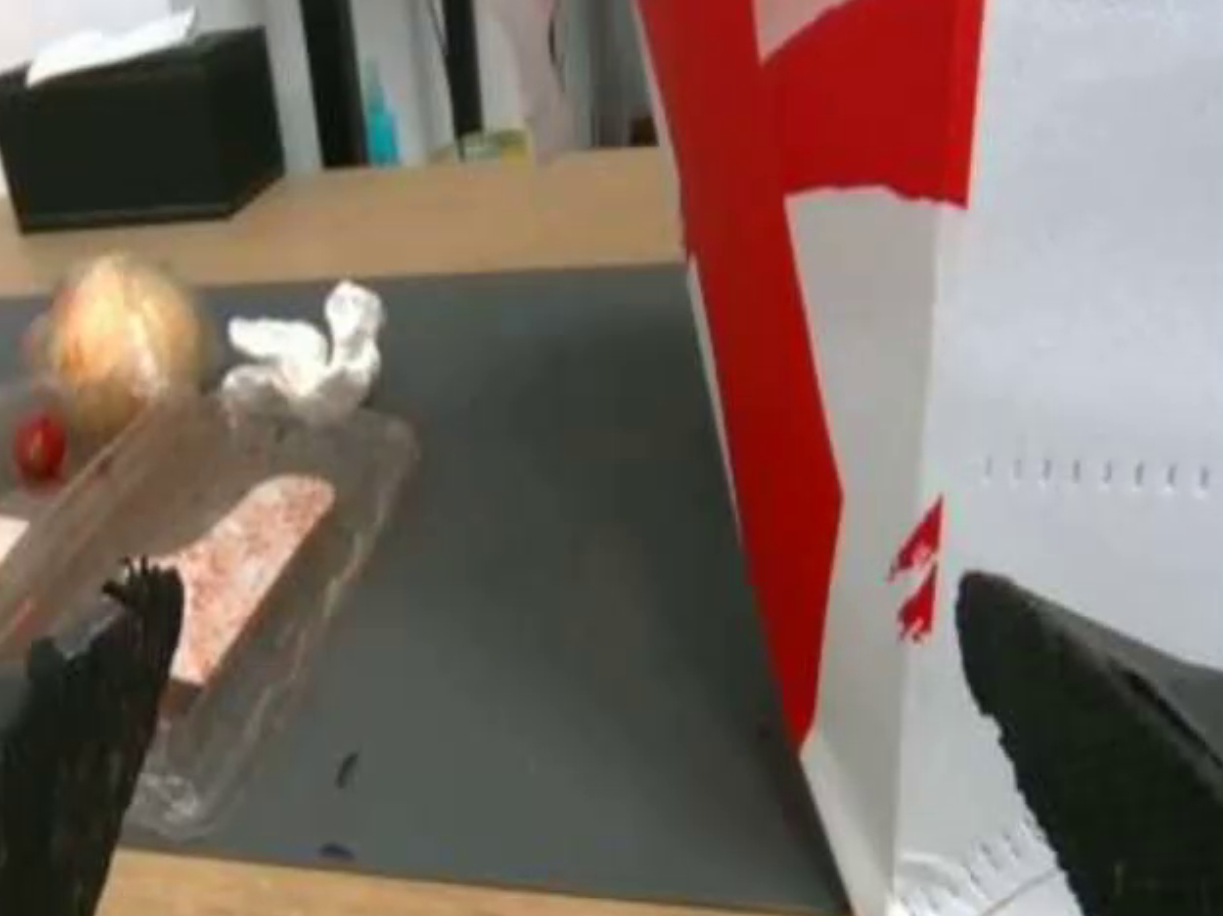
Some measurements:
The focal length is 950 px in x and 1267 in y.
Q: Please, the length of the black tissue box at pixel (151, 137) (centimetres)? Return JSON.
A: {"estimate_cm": 24.2}
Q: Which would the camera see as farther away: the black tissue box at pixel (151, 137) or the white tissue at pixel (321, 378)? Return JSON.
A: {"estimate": "black tissue box"}
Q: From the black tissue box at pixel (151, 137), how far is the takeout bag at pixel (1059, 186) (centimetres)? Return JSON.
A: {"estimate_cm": 79.0}
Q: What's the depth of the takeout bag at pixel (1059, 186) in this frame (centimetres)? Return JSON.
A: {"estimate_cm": 16.4}
